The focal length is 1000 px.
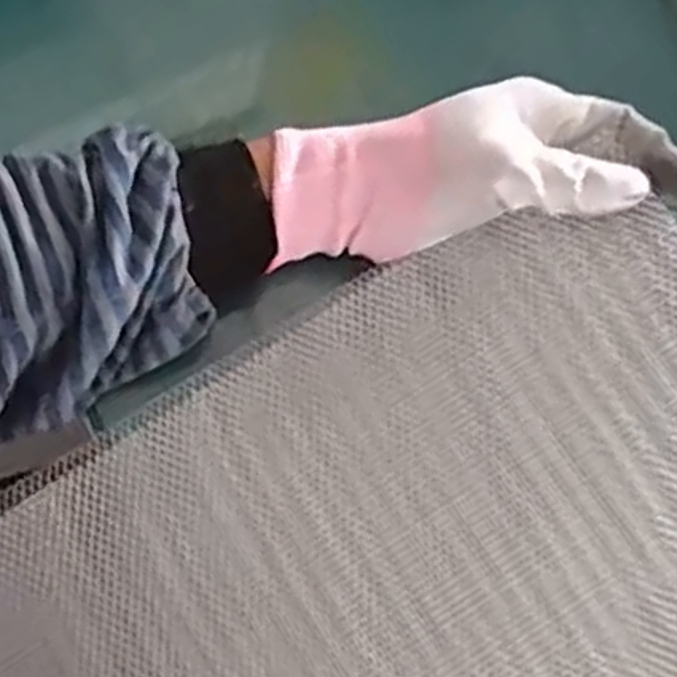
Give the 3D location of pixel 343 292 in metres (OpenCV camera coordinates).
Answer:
(0.001, -0.019, 0.414)

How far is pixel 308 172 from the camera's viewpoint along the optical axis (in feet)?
1.262

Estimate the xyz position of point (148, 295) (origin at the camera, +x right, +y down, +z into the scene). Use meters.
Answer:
(-0.071, -0.016, 0.366)

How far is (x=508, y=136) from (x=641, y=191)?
0.056 m

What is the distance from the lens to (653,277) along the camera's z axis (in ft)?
1.341

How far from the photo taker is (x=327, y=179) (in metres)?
0.386

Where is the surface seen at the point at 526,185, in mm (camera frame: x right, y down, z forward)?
(68, -57, 384)

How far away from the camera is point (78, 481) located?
0.404 meters

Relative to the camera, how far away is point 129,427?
0.404m

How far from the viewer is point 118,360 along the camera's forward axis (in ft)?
1.258

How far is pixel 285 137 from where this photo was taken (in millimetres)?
392

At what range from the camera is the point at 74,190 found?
0.362 metres

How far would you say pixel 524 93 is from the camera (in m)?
0.399
